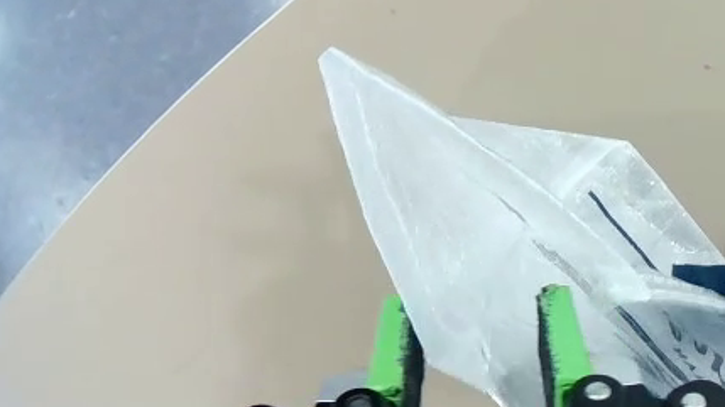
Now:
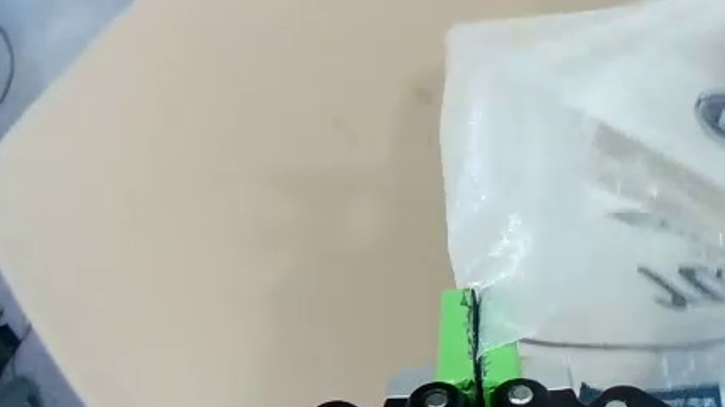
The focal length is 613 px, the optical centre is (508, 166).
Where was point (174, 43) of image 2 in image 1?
[44, 350]
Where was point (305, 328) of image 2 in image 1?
out of view
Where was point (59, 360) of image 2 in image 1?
out of view
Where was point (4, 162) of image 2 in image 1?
out of view
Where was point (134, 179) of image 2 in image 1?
out of view
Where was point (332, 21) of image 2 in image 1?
[178, 340]
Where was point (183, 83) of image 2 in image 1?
[61, 390]
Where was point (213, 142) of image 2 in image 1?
out of view
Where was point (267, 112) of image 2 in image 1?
out of view
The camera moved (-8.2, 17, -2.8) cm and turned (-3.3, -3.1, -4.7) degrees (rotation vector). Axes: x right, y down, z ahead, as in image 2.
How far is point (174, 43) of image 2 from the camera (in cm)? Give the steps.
In image 1: (44, 350)
Lens distortion: too large to triangulate
Depth ≈ 38.0 cm
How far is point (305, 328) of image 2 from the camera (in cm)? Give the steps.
In image 1: out of view, so can't triangulate
Depth ≈ 38.9 cm
